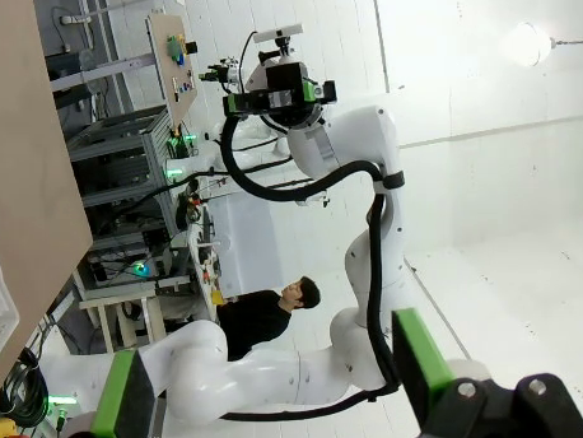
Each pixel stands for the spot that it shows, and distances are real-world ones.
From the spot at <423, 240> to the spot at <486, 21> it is 2.32 m.
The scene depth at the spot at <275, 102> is 0.59 m.
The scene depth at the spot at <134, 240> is 2.64 m.
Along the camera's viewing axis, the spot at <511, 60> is 3.99 m out.
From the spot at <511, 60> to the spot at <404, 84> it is 1.15 m.
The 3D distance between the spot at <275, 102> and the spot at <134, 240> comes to 2.26 m.
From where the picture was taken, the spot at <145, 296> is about 2.72 m away.
